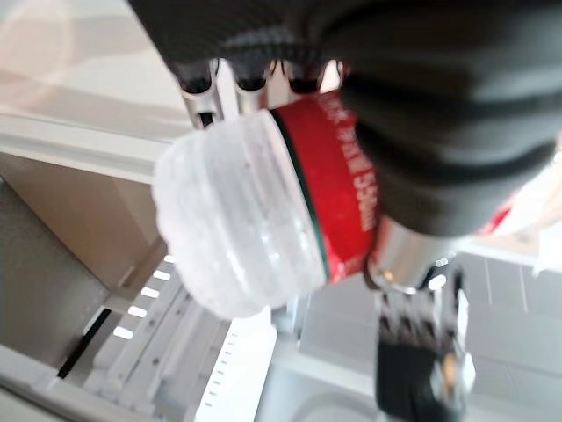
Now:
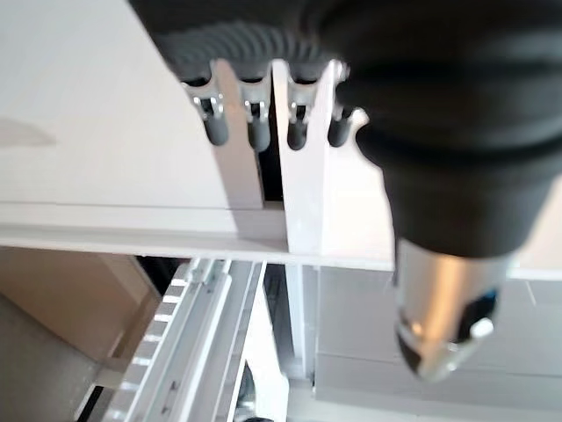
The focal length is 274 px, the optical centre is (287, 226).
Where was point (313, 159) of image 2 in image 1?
hidden
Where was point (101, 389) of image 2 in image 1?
[109, 312]
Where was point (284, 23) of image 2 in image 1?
on the gripper
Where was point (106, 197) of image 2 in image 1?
[146, 130]
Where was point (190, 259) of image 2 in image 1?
hidden
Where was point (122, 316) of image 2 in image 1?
[135, 251]
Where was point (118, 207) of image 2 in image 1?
[155, 142]
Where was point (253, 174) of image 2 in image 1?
hidden
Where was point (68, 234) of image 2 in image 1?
[107, 160]
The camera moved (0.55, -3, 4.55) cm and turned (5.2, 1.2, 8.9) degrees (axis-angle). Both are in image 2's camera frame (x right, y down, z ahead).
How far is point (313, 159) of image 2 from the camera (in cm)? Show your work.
In image 1: hidden, so can't triangulate
Depth: about 26.2 cm
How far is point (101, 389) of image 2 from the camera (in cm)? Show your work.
In image 1: (109, 312)
Lens distortion: small
Without the rotation = (109, 312) rotated by (-5.2, -1.2, -8.9) degrees = (112, 370)
Parallax in y = 370 - 389 = -19 px
Pixels from centre = 370 - 226 = 144 px
Depth = (focal length * move down - pixels from centre * move ahead) / parallax = (274 * (-3) - 144 * 4.55) / (-19) = (-822 - 655.2) / (-19) = -1477.2 / (-19) = 77.7 cm
